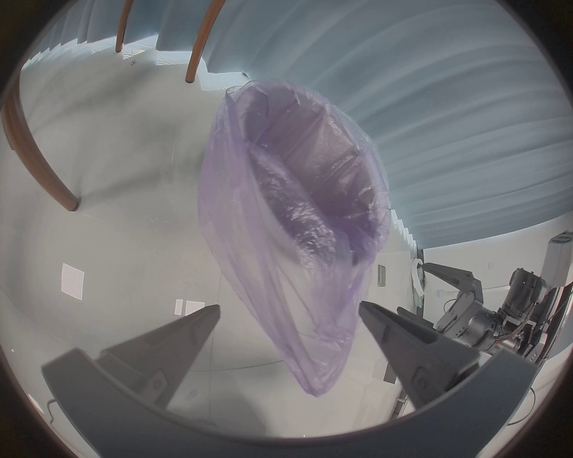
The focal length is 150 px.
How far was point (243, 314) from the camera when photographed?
29.4cm

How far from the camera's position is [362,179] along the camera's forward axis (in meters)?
0.211

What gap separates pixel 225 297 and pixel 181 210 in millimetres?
189

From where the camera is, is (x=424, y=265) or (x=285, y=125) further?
(x=424, y=265)

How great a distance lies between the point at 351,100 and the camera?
14.52 inches

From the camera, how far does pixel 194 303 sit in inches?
9.49

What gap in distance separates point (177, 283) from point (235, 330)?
0.148 metres

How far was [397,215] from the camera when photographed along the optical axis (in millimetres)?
975

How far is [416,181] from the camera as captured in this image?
63.8 centimetres

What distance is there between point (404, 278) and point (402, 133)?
1071mm

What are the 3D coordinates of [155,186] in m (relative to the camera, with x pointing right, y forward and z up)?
(-0.249, 0.234, 0.083)

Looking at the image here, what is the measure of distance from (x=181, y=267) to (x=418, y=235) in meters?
1.649

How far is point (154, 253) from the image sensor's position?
21.7 cm

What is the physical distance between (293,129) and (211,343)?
0.393 meters

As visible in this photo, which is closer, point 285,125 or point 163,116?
point 285,125

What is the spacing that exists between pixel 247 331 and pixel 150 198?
0.328 metres

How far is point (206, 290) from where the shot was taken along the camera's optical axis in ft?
0.857

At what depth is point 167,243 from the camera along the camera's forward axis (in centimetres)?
23.6

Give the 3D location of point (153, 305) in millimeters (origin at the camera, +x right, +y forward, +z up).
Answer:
(-228, 196, -130)

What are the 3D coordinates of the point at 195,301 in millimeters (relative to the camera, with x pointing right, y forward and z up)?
(-168, 243, -131)

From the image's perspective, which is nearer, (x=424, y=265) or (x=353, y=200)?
(x=353, y=200)

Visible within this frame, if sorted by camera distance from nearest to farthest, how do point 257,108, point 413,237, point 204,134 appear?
point 257,108 → point 204,134 → point 413,237

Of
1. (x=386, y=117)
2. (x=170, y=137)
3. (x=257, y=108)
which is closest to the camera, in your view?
(x=257, y=108)
